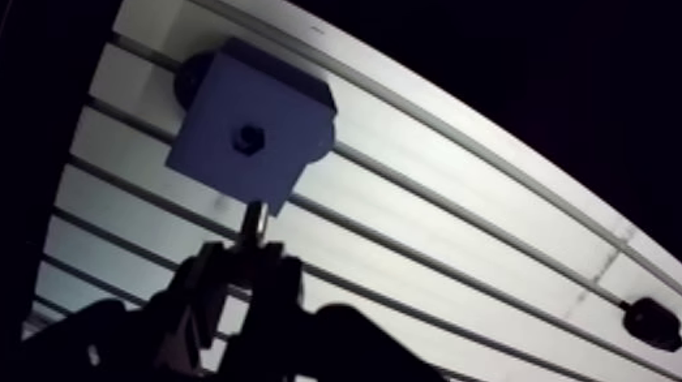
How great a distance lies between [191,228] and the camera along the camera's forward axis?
0.37m

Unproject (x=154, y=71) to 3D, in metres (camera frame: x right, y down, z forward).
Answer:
(-0.128, -0.084, 0.322)

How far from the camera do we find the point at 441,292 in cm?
42.2

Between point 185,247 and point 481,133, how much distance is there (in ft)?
0.80

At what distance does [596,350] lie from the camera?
1.578 feet

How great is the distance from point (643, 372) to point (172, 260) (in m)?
0.56

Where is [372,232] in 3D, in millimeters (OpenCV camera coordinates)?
(25, 33, 398)

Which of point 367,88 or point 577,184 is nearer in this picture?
point 367,88

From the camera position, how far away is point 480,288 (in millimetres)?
431

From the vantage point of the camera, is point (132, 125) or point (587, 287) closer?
point (132, 125)

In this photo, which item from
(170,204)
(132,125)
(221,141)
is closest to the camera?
(221,141)

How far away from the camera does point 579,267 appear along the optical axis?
427mm

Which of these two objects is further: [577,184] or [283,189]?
[577,184]

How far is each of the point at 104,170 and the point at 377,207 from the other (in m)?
0.21

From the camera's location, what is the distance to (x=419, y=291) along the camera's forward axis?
0.42 metres

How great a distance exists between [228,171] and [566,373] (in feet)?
1.45

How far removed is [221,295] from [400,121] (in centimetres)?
22.7

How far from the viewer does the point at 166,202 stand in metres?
0.37

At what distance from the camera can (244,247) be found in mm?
174

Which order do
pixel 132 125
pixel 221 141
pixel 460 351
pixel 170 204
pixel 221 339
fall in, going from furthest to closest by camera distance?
pixel 460 351 > pixel 221 339 > pixel 170 204 > pixel 132 125 > pixel 221 141

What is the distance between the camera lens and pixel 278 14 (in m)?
0.32

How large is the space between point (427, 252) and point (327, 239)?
0.08 metres

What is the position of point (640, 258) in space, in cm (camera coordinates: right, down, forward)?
(30.7, 6.6, 44.2)
